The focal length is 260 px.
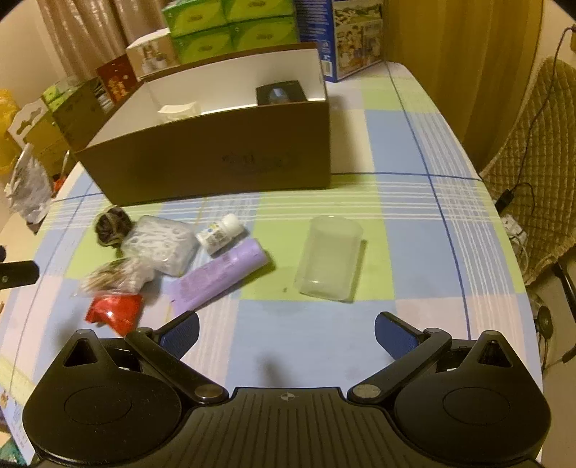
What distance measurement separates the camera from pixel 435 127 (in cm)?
38.1

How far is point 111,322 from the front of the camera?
9.58 inches

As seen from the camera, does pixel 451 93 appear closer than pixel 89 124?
Yes

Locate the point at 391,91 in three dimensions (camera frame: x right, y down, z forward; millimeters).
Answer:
(224, -333, 462)

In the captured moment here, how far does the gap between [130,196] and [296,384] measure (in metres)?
0.349

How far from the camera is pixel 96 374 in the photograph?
5.3cm

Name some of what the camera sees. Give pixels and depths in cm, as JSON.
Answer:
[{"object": "purple tube", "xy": [220, 277], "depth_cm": 26.5}]

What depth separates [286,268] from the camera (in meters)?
0.282

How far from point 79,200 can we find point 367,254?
53.3 cm

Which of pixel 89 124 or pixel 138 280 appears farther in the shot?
pixel 89 124

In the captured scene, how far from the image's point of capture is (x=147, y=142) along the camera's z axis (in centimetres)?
27.2

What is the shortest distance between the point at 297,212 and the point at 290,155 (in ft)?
0.225

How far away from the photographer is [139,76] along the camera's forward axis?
0.504 meters

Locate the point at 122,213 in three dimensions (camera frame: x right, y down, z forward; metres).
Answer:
(-0.217, -0.050, 0.312)

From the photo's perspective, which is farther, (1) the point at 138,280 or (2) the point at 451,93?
(2) the point at 451,93

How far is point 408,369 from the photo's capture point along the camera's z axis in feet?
0.212

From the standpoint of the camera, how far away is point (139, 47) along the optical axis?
43.0 cm

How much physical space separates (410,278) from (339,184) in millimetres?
151
